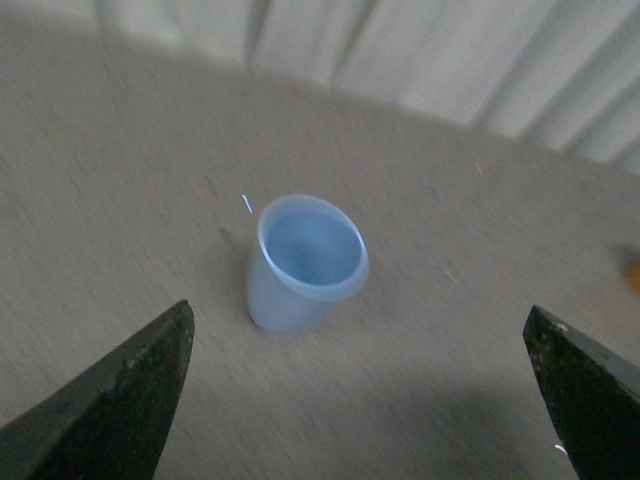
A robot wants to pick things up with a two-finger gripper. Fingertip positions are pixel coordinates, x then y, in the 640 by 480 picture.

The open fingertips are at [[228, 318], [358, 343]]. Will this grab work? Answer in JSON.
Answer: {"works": false, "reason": "slips"}

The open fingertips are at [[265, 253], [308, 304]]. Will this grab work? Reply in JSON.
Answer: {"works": false, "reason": "too_narrow"}

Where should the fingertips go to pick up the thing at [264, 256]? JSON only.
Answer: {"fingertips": [[247, 234], [355, 296]]}

